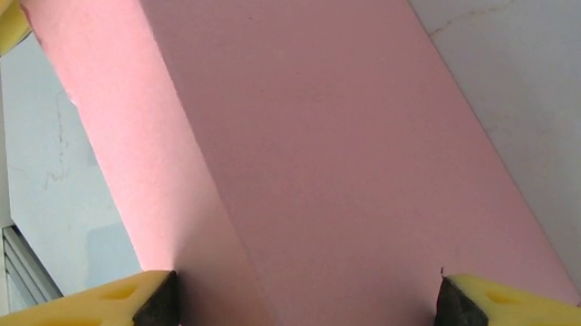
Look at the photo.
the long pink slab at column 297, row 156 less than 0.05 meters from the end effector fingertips Yes.
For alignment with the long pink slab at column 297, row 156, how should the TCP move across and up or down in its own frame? 0.003 meters to the left, 0.028 meters up.
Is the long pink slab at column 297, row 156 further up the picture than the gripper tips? Yes.
